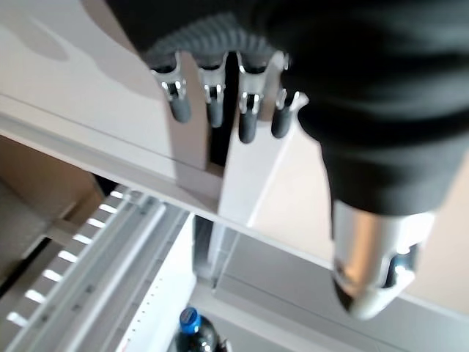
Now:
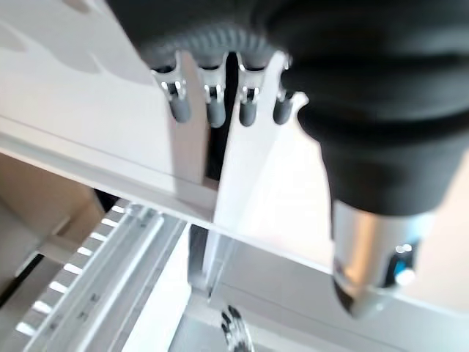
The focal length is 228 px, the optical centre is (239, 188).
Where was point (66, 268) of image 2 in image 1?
[61, 255]
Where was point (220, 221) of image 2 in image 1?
[225, 213]
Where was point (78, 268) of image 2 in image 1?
[74, 256]
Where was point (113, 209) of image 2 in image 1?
[112, 194]
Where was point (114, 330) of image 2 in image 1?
[110, 324]
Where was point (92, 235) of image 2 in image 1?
[89, 221]
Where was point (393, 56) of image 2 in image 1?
on the gripper
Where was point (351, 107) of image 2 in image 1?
on the gripper
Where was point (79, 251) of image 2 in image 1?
[75, 237]
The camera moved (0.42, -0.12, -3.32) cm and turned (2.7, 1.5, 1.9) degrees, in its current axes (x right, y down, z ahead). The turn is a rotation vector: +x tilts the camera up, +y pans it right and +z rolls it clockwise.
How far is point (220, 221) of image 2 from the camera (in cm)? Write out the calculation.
In image 1: (225, 213)
Lens distortion: small
Corrected for the turn = (225, 213) rotated by (-2.7, -1.5, -1.9) degrees = (220, 225)
Parallax in y = 225 - 221 = 4 px, too small to triangulate
Estimated depth ≈ 30.3 cm
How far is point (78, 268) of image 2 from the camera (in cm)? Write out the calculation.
In image 1: (74, 256)
Lens distortion: small
Corrected for the turn = (74, 256) rotated by (-2.7, -1.5, -1.9) degrees = (65, 275)
Parallax in x = 65 - 78 = -13 px
Pixels from centre = 65 - 239 = -174 px
Depth = (focal length · move right - pixels from centre · move ahead) / parallax = (228 · 0.42 - (-174) · (-3.32)) / (-13) = (95.76 - 577.68) / (-13) = -481.92 / (-13) = 37.1 cm
